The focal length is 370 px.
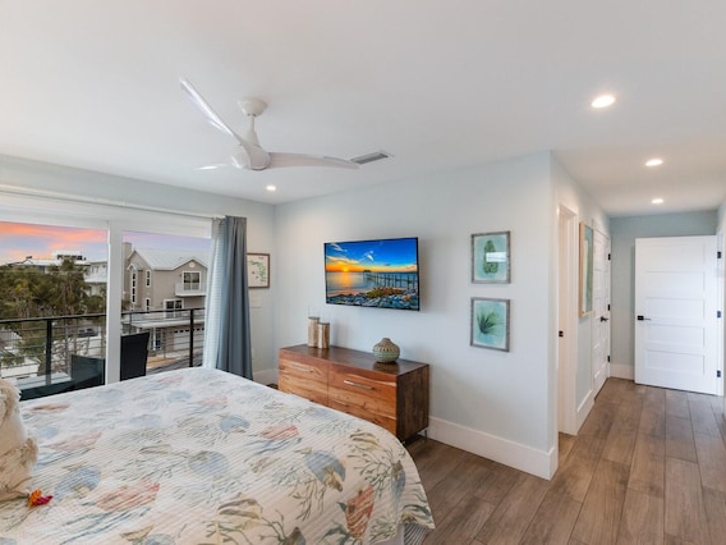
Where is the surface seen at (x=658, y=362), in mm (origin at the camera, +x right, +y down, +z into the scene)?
(3961, 1208, 5059)

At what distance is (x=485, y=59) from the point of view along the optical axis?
1.61m

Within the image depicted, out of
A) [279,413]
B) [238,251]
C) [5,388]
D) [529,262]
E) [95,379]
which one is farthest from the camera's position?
[238,251]

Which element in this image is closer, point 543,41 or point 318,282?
point 543,41

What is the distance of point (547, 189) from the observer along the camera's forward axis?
9.02 feet

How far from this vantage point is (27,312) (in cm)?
312

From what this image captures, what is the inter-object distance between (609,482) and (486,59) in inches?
115

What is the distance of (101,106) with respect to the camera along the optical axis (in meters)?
2.05

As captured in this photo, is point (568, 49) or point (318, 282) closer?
point (568, 49)

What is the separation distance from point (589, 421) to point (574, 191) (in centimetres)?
231

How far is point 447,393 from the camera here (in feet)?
10.7

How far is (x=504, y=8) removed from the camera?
1.31 m

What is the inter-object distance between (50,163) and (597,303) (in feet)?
19.1

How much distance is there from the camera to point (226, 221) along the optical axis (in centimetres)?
424

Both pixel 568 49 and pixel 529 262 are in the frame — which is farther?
pixel 529 262

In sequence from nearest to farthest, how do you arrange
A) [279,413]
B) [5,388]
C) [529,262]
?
[5,388]
[279,413]
[529,262]

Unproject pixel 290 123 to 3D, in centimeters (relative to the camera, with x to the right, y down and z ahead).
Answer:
(-44, -91, 227)

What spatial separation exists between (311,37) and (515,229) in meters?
2.09

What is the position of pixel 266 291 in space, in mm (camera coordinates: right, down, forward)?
(-1252, 241, 4772)

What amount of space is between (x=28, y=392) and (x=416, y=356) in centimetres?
344

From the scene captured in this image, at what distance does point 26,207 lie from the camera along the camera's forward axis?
116 inches

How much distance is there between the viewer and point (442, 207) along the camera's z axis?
3.33 metres

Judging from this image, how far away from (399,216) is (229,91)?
2070mm
